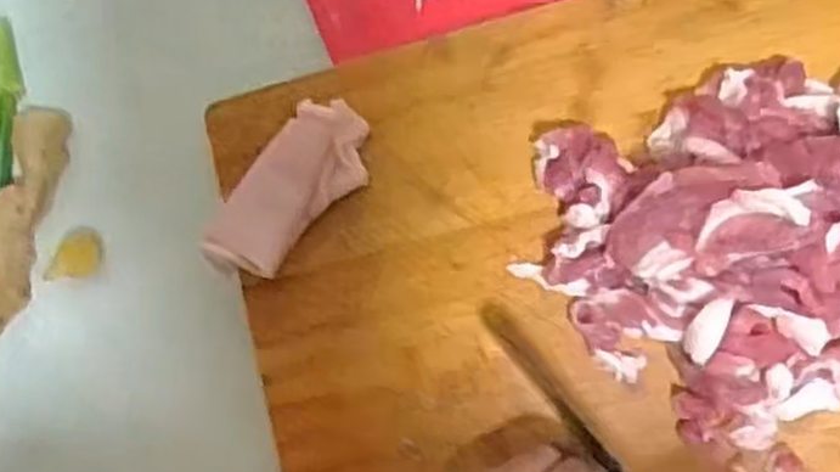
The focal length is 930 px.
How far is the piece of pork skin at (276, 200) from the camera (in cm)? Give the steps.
Edge pixels: (356, 110), (232, 268)
Physical size ~ 11.2 cm
Size in pixels = sqrt((356 - 232)**2 + (268 - 110)**2) = 201 px
Distance = focal length * physical size / size in pixels = 930 * 11.2 / 201 = 51.8 cm
